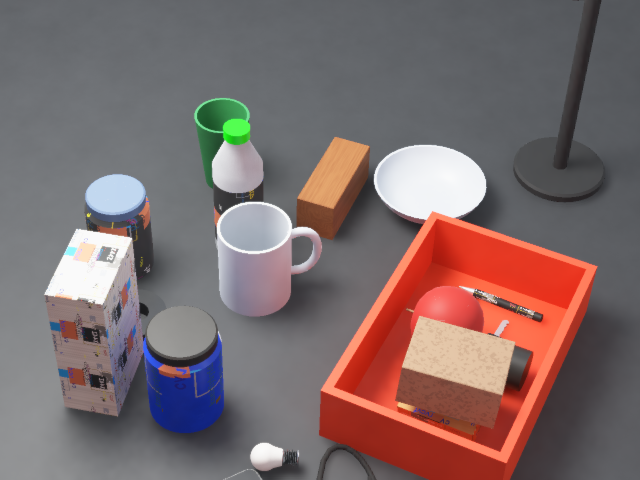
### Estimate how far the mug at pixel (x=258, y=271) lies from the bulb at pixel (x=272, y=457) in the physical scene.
Best guess: 22 centimeters.

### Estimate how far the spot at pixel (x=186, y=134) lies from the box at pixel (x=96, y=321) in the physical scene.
Best guess: 49 centimeters.

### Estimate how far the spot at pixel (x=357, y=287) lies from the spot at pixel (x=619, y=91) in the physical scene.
Best guess: 54 centimeters.

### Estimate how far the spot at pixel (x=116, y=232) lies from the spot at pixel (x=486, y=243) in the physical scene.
Best guess: 42 centimeters.

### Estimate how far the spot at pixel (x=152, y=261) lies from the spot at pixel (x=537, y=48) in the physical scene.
Best guess: 69 centimeters.

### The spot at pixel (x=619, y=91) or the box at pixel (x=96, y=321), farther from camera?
Probably the spot at pixel (x=619, y=91).

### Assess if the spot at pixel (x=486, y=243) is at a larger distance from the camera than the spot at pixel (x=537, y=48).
No.

